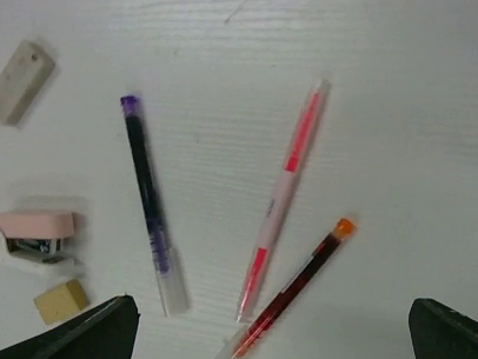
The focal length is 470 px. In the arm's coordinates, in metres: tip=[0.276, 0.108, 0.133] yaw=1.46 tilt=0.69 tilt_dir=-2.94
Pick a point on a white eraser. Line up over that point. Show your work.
White eraser: pixel (30, 67)
Where the gripper would land: (327, 237)
Gap right in the picture ≈ -0.186 m
Gap up in the picture ≈ 0.101 m
Picture right, in the arm's axes = (cos(yaw), sin(yaw)) = (cos(1.46), sin(1.46)) = (0.111, 0.994)
Picture up, in the arm's axes = (-sin(yaw), cos(yaw)) = (-0.994, 0.111)
Move = gap right · picture right + gap up · picture up = -0.186 · (0.111, 0.994) + 0.101 · (-0.994, 0.111) = (-0.121, -0.174) m
Target = tip + move = (0.276, 0.108) + (-0.121, -0.174) = (0.155, -0.066) m
Length of the move = √((-0.121)² + (-0.174)²) = 0.212 m
Lined up before the move (within 0.02 m)? 0.212 ≥ 0.02, so no
